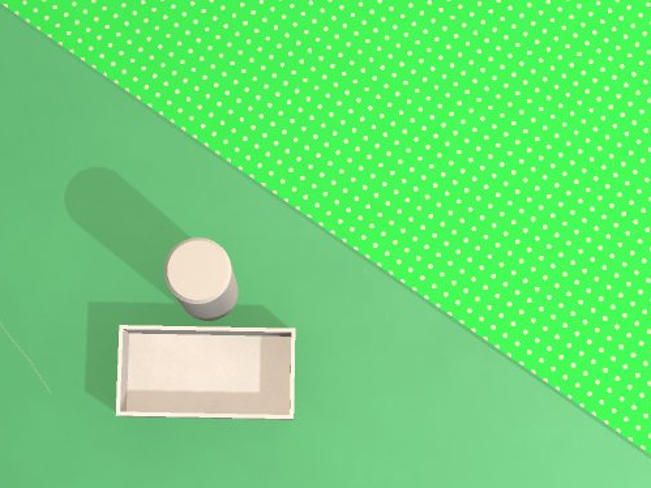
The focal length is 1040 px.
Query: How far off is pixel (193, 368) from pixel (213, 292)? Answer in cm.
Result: around 6.3cm
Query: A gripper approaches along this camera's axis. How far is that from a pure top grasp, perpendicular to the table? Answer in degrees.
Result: around 11 deg
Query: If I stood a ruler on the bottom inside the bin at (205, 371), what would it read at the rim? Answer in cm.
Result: around 1.7cm
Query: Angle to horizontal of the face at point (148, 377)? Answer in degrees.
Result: around 0 deg
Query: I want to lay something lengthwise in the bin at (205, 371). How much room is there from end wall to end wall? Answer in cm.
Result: around 7.0cm
